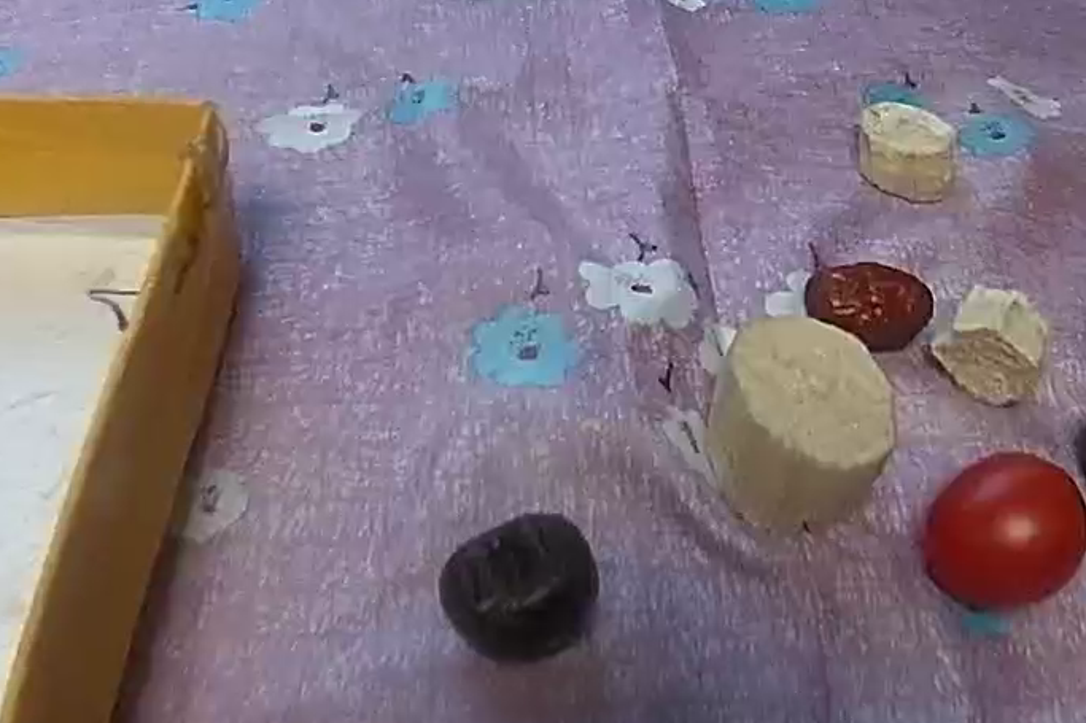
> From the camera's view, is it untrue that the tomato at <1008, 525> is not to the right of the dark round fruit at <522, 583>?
yes
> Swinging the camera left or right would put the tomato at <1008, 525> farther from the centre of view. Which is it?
left
